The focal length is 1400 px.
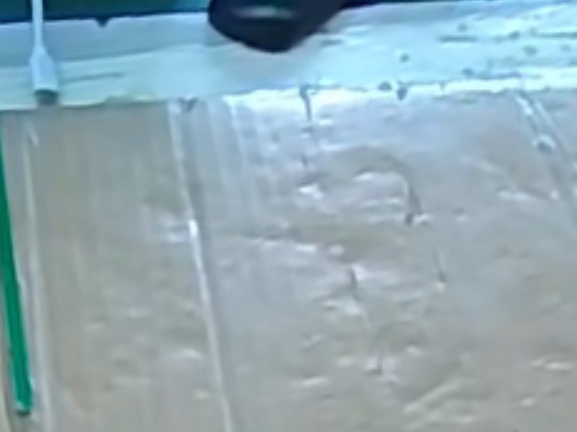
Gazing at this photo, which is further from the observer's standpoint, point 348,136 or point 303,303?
point 348,136

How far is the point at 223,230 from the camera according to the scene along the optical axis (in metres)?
0.460

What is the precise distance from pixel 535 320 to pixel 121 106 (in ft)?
0.539

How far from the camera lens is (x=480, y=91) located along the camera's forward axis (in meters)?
0.517

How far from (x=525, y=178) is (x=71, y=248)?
15.9cm

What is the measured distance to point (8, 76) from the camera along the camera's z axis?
0.504m

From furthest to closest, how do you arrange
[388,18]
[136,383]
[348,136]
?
[388,18], [348,136], [136,383]

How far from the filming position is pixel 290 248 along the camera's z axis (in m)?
0.457

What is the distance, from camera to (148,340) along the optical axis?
16.87 inches

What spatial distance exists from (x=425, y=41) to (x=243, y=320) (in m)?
0.160

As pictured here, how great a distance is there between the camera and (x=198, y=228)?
460mm

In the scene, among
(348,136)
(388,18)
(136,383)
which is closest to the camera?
(136,383)

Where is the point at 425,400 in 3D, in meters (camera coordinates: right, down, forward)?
(0.041, 0.055, 0.420)

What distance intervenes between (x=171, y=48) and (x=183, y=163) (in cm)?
6.4

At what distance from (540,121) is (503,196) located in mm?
43

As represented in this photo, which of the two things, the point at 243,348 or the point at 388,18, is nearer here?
the point at 243,348

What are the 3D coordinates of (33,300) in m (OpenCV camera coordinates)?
(-0.079, 0.026, 0.435)

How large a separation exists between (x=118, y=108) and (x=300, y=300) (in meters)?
0.106

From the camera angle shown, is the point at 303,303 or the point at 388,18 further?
the point at 388,18

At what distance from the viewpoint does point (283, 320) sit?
0.438m

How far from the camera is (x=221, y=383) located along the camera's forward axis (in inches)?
16.56

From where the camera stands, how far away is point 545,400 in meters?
0.425

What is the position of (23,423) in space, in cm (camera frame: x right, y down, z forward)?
(-7.7, 6.0, 40.6)
